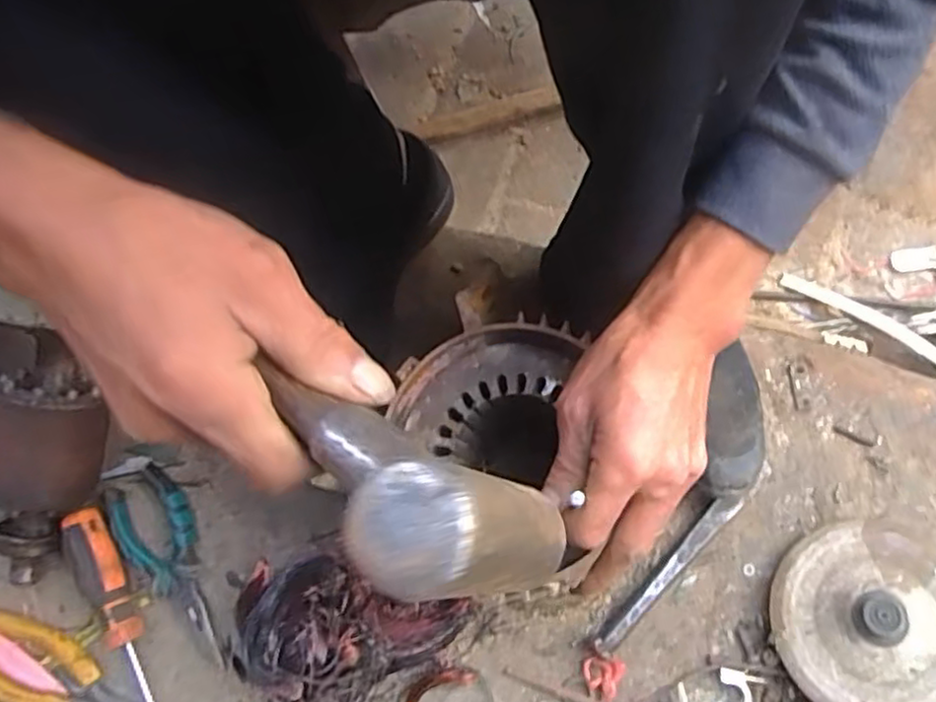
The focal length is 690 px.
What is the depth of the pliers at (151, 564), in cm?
52.9
